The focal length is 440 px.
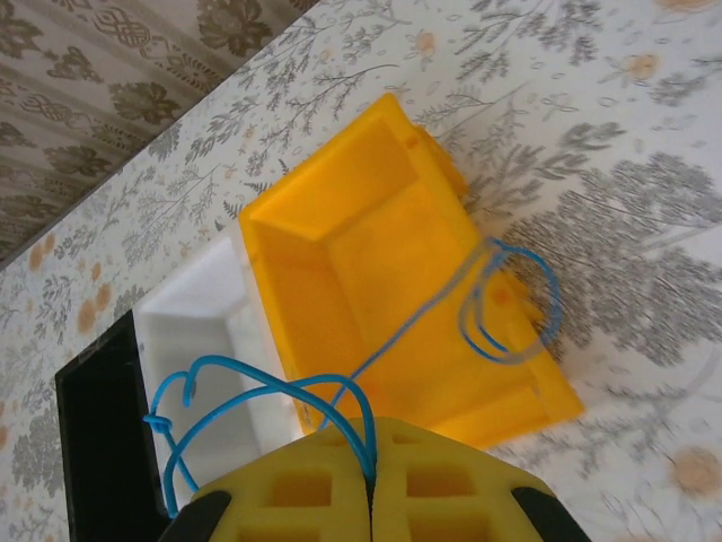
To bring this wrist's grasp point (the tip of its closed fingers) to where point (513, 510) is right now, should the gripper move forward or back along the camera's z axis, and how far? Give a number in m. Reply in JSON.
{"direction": "back", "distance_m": 0.036}

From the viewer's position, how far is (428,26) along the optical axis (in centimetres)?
31.5

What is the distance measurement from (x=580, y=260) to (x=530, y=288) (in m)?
0.030

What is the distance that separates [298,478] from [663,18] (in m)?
0.290

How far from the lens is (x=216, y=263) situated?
0.940ft

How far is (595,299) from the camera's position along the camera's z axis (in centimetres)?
23.2

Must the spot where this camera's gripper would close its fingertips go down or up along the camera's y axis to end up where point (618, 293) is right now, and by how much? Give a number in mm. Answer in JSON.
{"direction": "up", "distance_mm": 24}

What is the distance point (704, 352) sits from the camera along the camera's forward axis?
0.669 feet

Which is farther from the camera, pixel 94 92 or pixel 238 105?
pixel 94 92

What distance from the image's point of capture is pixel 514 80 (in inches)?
10.77

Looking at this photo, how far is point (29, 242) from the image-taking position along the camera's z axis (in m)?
0.666

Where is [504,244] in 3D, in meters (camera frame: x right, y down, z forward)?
(0.083, -0.015, 0.259)

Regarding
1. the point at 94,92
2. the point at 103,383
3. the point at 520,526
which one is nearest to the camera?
the point at 520,526

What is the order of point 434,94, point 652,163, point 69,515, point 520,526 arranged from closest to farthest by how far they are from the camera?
point 520,526 < point 652,163 < point 434,94 < point 69,515

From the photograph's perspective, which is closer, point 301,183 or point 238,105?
point 301,183

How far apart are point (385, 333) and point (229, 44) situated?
1.072ft

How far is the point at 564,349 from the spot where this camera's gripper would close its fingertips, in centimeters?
17.8

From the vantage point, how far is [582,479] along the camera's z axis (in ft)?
0.730

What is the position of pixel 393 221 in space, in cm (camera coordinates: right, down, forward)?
(2.0, -3.3, 30.2)

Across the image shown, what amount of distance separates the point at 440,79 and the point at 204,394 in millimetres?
282

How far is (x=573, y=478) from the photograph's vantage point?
0.737ft

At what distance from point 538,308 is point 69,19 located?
1.441 feet

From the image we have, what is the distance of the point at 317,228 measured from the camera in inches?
11.73

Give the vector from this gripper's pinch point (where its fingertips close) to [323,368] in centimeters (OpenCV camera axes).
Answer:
(-2.4, 2.0, 15.6)

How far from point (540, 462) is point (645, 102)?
0.200 m

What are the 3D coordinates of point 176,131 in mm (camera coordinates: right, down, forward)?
(-201, -149, 468)
